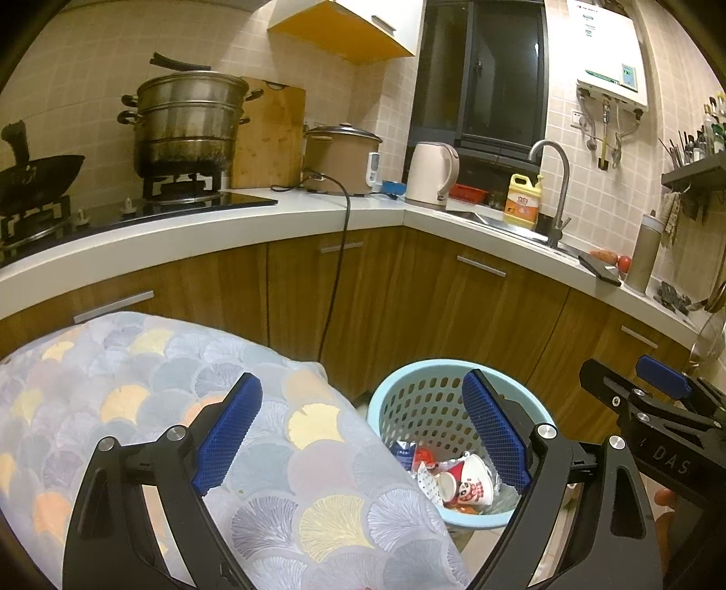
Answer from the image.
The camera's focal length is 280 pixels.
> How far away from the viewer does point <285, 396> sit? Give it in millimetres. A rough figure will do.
242 millimetres
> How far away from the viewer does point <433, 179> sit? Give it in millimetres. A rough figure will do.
877 millimetres
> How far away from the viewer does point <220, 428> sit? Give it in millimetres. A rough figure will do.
76 millimetres
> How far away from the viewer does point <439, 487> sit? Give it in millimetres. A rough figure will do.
329 millimetres
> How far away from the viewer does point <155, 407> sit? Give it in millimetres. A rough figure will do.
186 millimetres
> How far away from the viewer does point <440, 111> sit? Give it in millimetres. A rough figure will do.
1217 millimetres
